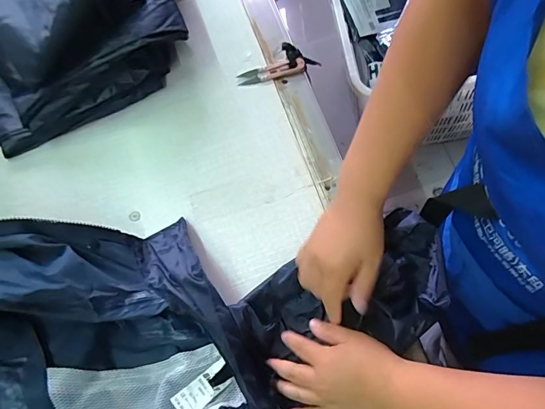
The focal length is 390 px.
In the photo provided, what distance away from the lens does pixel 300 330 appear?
446 millimetres

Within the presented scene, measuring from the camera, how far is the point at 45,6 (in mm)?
588

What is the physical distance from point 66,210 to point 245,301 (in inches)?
11.84

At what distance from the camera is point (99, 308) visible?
0.451m

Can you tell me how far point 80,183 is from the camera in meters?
0.597

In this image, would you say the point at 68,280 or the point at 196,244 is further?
the point at 196,244

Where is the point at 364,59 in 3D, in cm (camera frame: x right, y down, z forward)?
(32.0, -48.1, 134.0)

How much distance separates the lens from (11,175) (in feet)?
2.038

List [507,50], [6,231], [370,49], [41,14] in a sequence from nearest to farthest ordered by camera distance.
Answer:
[507,50] → [6,231] → [41,14] → [370,49]

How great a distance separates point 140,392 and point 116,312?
0.097 metres

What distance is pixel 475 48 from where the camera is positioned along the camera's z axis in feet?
1.103

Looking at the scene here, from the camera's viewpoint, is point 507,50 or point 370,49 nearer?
point 507,50

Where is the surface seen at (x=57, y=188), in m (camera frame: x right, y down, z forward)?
(-0.294, -0.017, 0.601)

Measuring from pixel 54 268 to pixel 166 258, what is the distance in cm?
11.5

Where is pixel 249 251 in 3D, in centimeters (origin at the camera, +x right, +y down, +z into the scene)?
(-2.7, 6.3, 50.9)

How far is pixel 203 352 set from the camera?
45.4 cm

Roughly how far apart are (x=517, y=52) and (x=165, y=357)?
459 mm

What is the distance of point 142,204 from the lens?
1.854 feet

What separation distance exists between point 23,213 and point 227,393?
38.2 centimetres

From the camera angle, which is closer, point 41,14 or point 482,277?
point 482,277

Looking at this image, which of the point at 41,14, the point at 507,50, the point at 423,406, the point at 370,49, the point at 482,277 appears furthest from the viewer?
the point at 370,49

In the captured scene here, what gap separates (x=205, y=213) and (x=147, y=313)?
0.149 m

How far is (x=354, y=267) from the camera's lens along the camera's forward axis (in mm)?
376
